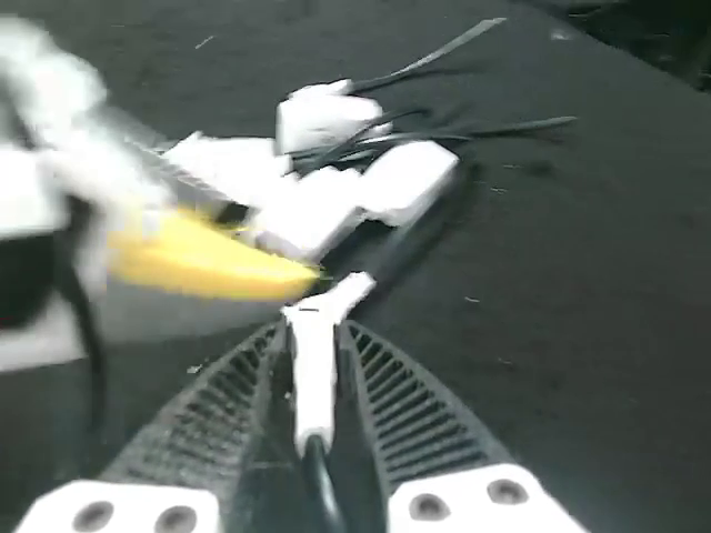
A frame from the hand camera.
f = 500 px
How much jaw opening does the white plug at pixel column 406, row 178 require?
35mm
Camera distance of the white plug at pixel column 406, row 178?
246mm
